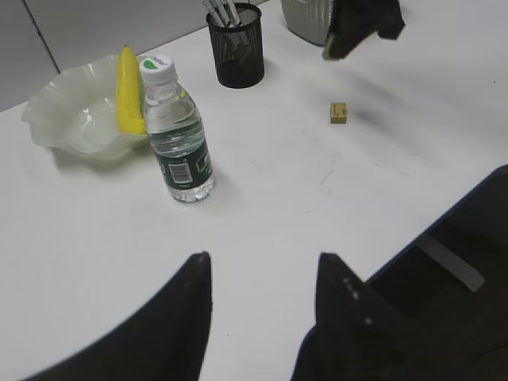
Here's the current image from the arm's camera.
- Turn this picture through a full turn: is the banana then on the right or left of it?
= left
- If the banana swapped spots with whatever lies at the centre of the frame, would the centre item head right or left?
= left
